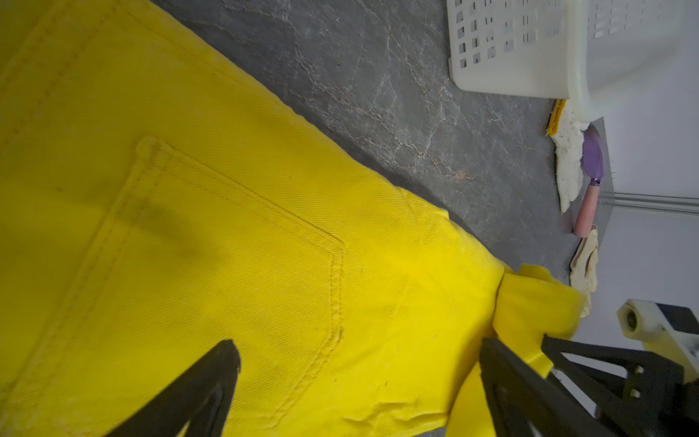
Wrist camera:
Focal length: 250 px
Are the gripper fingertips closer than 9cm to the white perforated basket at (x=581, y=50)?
No
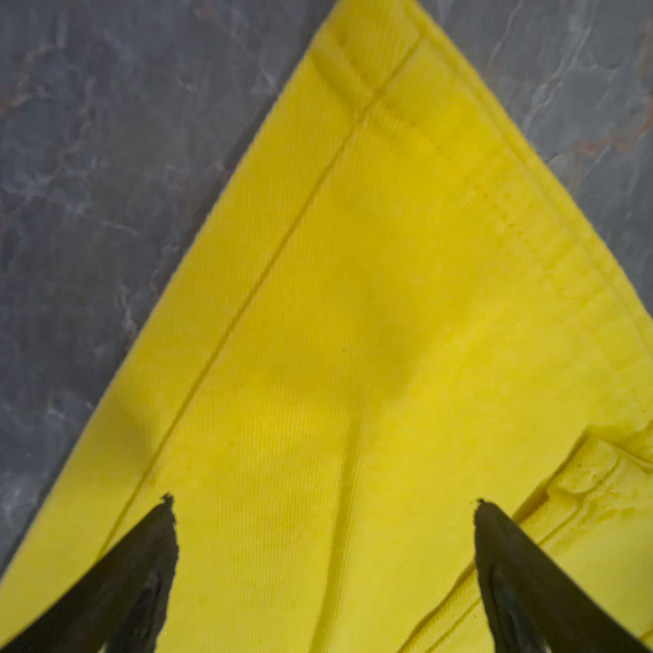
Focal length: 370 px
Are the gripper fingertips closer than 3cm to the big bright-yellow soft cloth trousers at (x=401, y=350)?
No
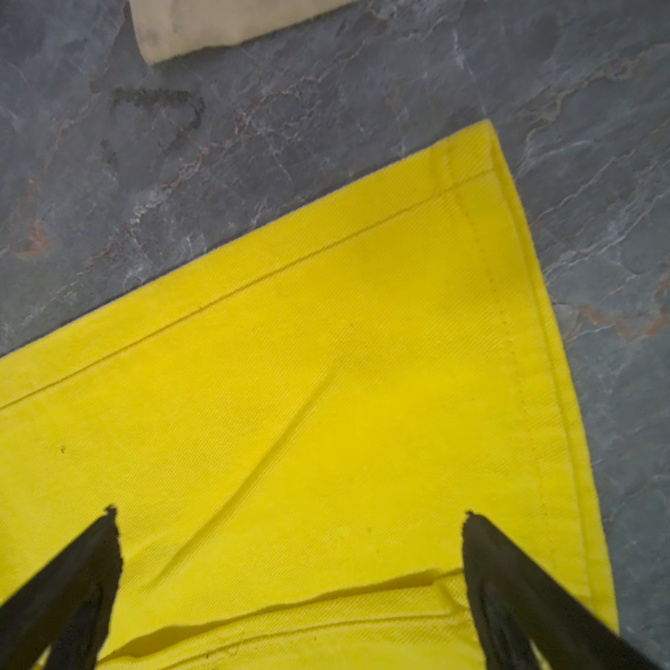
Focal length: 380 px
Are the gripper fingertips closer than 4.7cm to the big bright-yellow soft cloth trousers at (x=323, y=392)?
No
